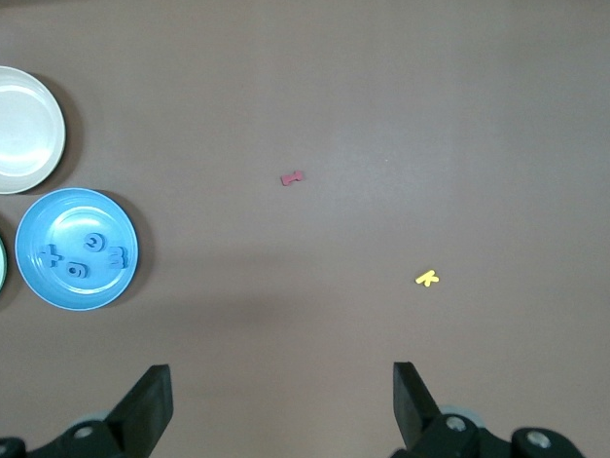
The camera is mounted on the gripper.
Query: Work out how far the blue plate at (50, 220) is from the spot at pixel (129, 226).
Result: 13.3 cm.
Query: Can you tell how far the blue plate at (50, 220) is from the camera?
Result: 61.0 cm.
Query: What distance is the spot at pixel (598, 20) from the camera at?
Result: 58.2 cm.
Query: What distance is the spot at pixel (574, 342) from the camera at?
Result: 62.0 cm.
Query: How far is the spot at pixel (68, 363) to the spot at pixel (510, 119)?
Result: 83.9 cm.
